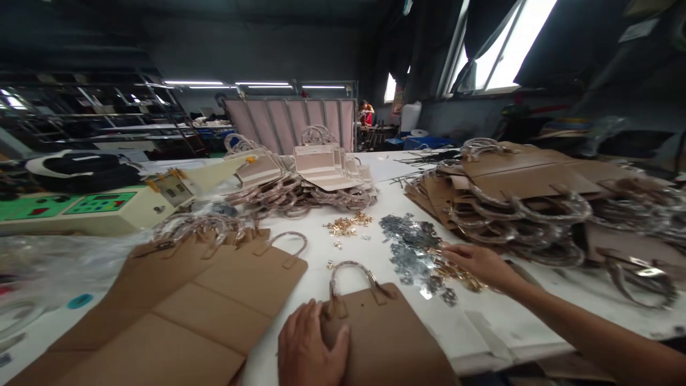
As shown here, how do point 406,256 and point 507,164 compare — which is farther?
point 507,164

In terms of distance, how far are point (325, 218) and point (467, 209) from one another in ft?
1.577

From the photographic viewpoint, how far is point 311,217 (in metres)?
0.669

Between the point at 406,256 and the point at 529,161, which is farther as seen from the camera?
the point at 529,161

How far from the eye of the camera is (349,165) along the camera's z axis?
912mm

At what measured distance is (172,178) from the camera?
2.276ft

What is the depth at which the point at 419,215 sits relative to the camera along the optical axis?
26.22 inches

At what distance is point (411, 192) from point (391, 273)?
52.0 centimetres

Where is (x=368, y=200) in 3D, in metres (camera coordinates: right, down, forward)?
(0.070, 0.034, 0.639)

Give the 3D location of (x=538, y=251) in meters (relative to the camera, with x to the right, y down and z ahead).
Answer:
(0.494, 0.201, 0.444)

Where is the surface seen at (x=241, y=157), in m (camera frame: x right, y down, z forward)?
(-0.482, -0.215, 0.754)

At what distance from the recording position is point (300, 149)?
72.0 centimetres

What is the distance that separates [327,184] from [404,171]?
663mm

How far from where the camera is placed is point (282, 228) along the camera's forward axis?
610mm

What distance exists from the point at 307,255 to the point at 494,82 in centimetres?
351.5

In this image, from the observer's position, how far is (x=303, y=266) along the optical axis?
0.445 meters

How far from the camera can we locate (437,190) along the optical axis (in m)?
0.692

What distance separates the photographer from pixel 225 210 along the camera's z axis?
63.8 centimetres

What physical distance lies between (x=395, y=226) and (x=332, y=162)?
485 mm

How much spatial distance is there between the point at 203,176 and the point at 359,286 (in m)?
0.900
